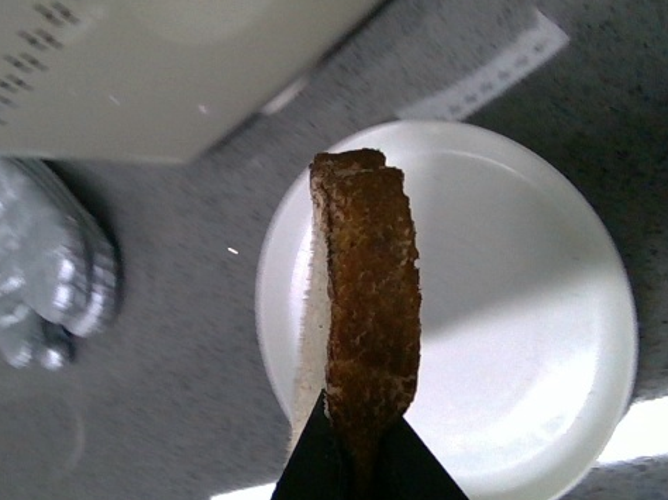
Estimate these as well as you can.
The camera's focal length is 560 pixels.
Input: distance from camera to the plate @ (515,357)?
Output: approximately 0.247m
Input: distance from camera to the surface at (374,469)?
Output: approximately 0.077m
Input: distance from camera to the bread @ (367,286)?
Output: approximately 0.083m
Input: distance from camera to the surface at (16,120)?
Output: approximately 0.228m
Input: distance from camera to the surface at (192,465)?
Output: approximately 0.388m
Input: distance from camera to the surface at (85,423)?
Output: approximately 0.475m
